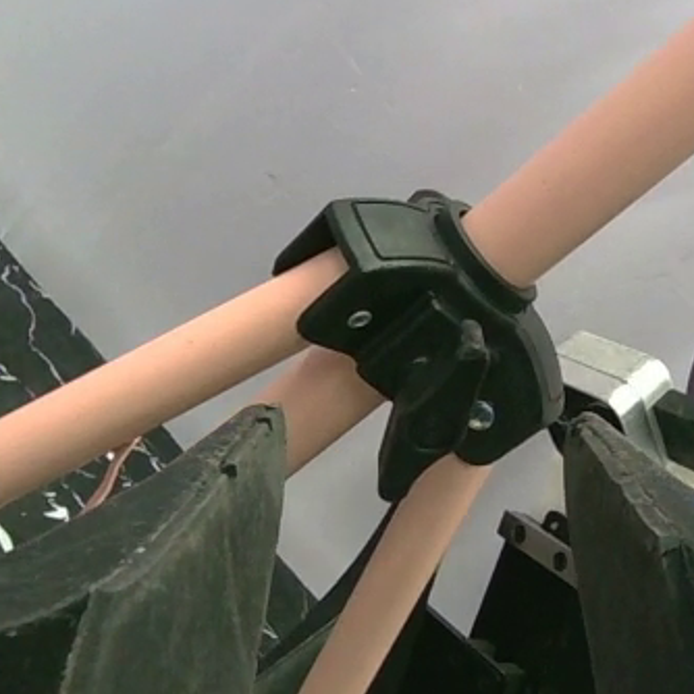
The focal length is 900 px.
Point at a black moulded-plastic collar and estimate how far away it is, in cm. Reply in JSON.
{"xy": [433, 327], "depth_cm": 16.3}
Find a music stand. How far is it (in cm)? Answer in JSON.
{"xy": [692, 67], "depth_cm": 15.9}
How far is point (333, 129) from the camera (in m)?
0.512
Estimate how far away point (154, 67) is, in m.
0.531
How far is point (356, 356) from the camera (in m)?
0.168
